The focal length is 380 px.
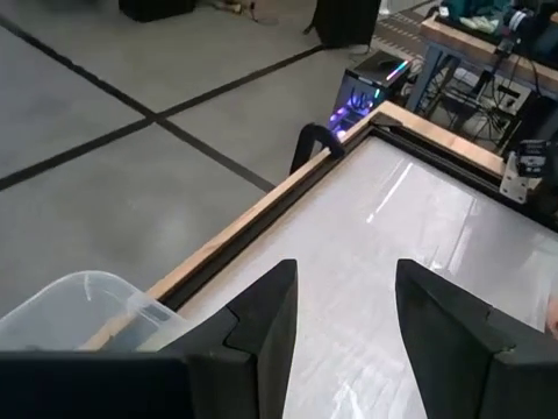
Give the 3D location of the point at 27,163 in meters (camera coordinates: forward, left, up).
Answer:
(1.868, 1.167, 0.213)

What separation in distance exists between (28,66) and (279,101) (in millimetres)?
1551

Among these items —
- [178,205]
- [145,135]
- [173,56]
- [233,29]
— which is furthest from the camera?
[233,29]

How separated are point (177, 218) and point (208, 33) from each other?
2.20m

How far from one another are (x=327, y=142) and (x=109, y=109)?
1.95 metres

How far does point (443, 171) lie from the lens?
2.454 ft

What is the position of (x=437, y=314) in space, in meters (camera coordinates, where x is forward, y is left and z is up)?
(0.074, -0.033, -0.022)

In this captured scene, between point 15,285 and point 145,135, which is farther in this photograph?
point 145,135

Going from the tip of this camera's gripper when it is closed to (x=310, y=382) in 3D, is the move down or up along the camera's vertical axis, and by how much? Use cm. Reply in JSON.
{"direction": "down", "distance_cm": 17.1}

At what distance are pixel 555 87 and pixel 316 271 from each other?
1.45 m

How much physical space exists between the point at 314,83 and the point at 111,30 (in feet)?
5.27

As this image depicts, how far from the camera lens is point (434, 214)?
64.7cm

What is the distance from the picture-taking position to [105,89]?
7.964ft

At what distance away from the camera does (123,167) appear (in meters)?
1.95

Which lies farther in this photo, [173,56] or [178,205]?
[173,56]

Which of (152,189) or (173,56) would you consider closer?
(152,189)

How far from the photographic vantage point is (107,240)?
162.2 centimetres

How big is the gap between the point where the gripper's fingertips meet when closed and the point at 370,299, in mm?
418

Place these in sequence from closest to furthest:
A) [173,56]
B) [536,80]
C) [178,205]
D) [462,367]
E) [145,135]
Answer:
[462,367], [536,80], [178,205], [145,135], [173,56]

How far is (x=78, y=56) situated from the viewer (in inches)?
104.36

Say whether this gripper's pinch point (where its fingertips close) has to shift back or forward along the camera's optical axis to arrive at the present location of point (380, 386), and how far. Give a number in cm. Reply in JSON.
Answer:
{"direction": "forward", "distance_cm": 30.9}

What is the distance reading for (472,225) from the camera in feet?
2.11

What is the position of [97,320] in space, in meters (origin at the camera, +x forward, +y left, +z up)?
(0.309, 0.142, -0.087)

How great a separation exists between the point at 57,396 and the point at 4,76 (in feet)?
9.46

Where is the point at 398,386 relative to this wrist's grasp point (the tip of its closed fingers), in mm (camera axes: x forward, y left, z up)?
(310, -116, -184)

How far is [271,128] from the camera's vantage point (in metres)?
2.42

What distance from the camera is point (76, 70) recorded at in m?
2.52
